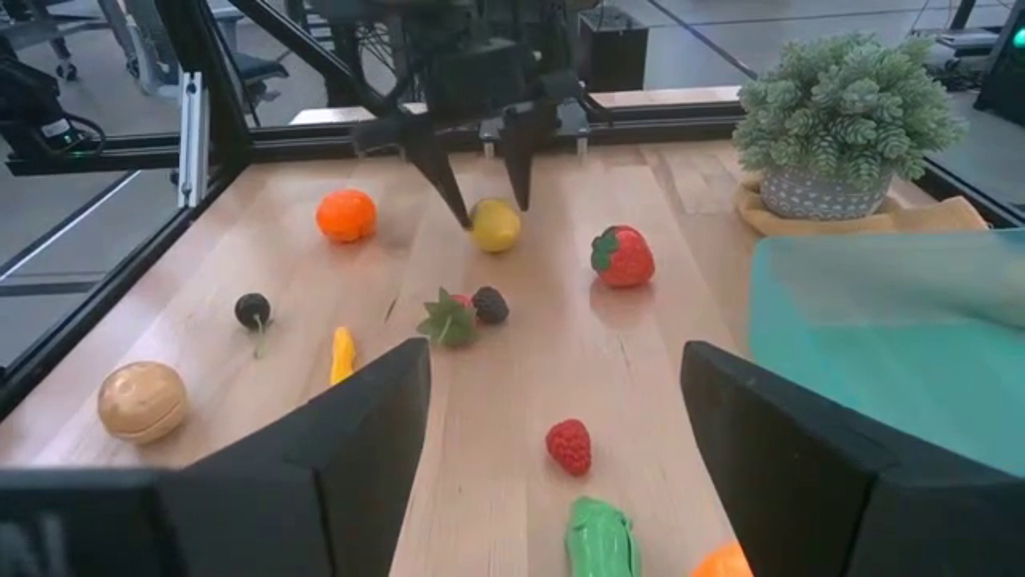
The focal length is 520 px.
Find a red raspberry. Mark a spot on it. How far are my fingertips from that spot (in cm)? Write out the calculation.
Where the fingertips would meet: pixel (561, 374), depth ≈ 10.9 cm
Red raspberry: pixel (569, 444), depth ≈ 26.8 cm
Forward = object depth - fingertip depth = 26.8 - 10.9 = 15.9 cm
Right of the fingertips ≈ 1.9 cm
Down from the fingertips ≈ 6.4 cm
Total distance = √(forward² + right² + down²) = √(15.9² + 1.9² + 6.4²) = 17.2 cm
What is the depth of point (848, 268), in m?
0.323
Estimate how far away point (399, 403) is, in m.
0.085
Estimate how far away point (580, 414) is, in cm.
30.4
